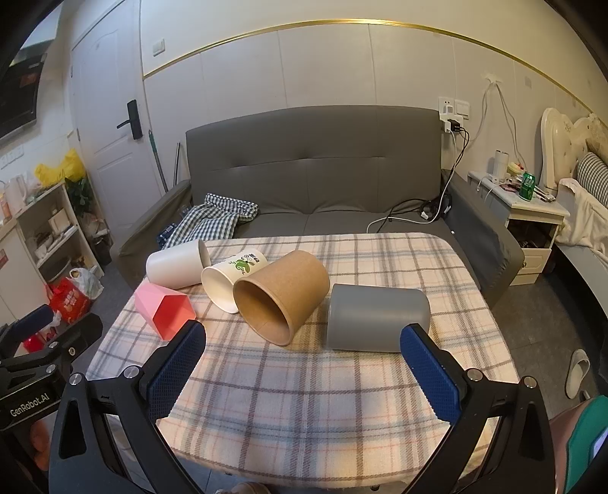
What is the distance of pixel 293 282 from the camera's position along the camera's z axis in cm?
24.3

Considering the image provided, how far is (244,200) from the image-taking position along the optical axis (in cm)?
101.9

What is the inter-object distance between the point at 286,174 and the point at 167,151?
747 mm

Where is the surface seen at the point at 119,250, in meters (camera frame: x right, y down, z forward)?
(-0.677, -0.018, 0.668)

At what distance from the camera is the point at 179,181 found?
3.715 ft

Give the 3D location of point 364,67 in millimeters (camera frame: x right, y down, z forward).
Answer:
(260, -799, 734)

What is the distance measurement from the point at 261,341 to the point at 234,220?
26.94 inches

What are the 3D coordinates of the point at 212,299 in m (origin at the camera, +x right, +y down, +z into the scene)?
(-0.132, 0.064, 0.316)

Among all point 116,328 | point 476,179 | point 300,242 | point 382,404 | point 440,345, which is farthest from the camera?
point 476,179

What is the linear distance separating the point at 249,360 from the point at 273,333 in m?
0.045

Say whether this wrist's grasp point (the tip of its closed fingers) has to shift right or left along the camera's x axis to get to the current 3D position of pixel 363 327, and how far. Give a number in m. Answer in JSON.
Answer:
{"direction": "right", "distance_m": 0.054}

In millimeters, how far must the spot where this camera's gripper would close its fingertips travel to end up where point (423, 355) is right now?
69

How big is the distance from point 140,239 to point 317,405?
900mm

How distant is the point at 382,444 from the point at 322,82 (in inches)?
44.18

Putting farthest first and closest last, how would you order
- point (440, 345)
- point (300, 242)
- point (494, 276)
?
point (494, 276)
point (300, 242)
point (440, 345)

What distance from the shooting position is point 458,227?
735 millimetres

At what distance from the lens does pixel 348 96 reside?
32.53 inches

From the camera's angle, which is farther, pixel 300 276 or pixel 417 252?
pixel 417 252

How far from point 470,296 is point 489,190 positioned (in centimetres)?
81.3

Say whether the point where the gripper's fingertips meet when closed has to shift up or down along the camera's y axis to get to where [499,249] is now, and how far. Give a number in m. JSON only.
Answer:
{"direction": "up", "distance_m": 0.054}

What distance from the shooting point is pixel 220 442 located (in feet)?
0.532

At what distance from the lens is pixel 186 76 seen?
809mm

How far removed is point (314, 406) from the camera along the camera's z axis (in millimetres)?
195

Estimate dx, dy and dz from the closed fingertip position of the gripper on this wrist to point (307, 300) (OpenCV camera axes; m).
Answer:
(0.002, 0.012, 0.120)

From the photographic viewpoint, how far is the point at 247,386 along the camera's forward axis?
8.58 inches

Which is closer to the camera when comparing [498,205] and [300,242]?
[300,242]
